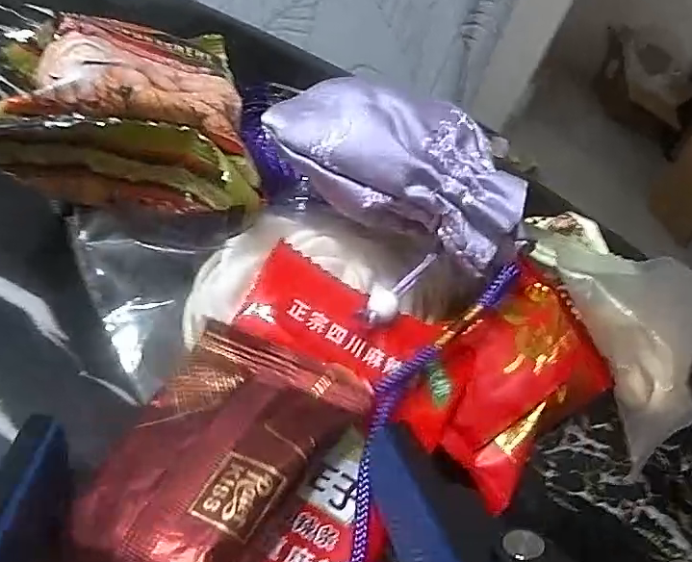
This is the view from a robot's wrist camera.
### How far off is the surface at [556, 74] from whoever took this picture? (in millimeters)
2228

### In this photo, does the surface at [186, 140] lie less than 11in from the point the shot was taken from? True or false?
True

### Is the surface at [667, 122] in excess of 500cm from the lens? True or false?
False

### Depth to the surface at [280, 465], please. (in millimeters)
108

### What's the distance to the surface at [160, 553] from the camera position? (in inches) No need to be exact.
4

